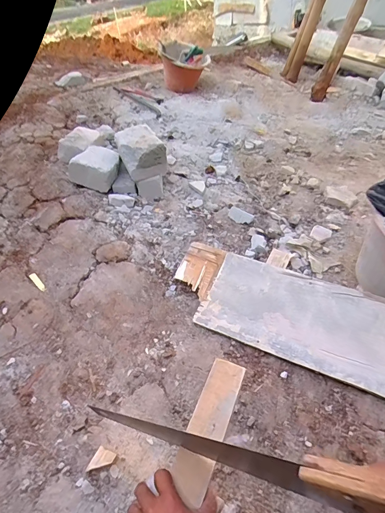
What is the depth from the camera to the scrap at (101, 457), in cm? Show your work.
Opposite edges: (103, 446), (86, 472)
Actual size parallel to the image plane ≈ 5.1 cm
Apparent size = sqrt((103 - 86)^2 + (472 - 446)^2) = 31 px
Focal length ≈ 330 px
Depth = focal length * actual size / apparent size = 330 * 5.1 / 31 = 54.3 cm
